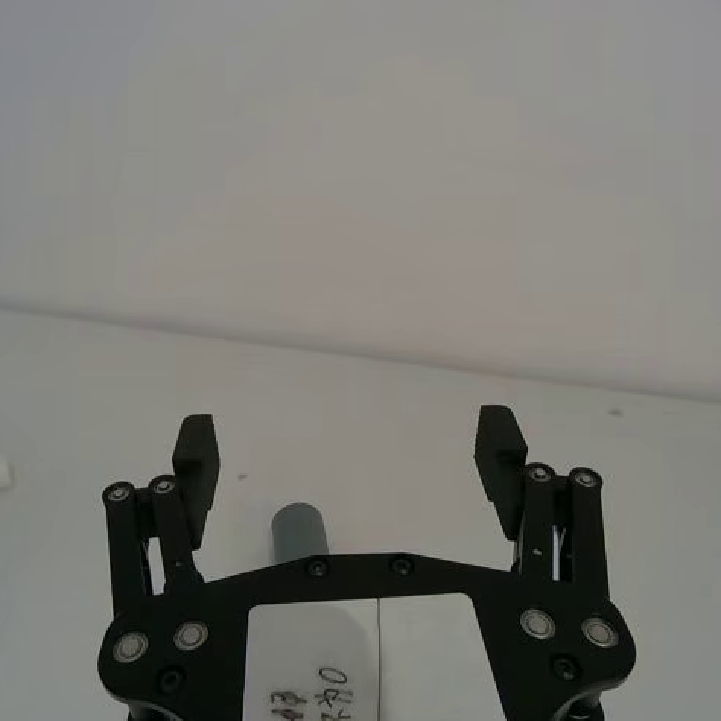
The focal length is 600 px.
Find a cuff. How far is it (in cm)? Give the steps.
Location: (295, 534)
Endpoints: (272, 536), (323, 526)
Size in the image = √((323 - 272)² + (536 - 526)²) = 52 px
Actual size ≈ 2.5 cm
Distance = focal length × actual size / size in the image = 600 × 2.5 / 52 = 28.8 cm
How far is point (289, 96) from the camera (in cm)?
37.7
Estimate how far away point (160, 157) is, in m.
0.41
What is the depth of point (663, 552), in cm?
32.2
